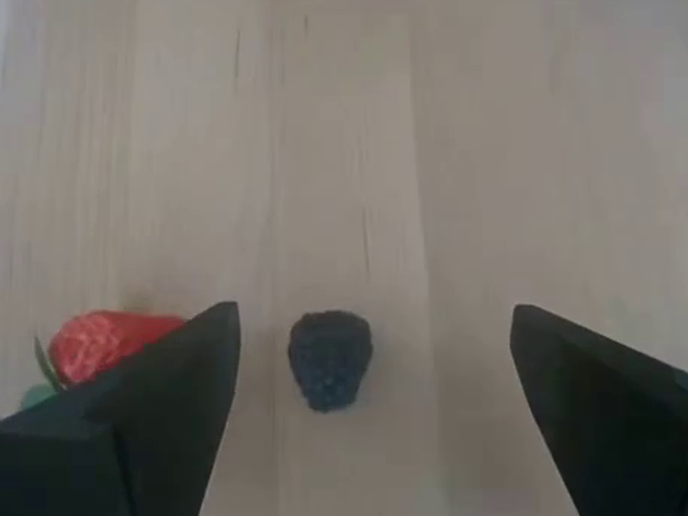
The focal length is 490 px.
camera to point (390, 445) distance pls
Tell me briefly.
Around 14.0 cm.

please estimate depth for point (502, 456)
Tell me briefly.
13.9 cm from the camera.

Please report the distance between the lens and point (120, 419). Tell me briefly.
Roughly 6.0 cm from the viewpoint.

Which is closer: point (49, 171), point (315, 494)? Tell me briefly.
Point (315, 494), I think.

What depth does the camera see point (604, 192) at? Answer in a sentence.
Point (604, 192) sits about 15.4 cm away.

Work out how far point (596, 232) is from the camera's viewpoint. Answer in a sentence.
That's 15.2 cm.

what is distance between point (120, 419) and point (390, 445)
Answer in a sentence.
I'd say 9.6 cm.

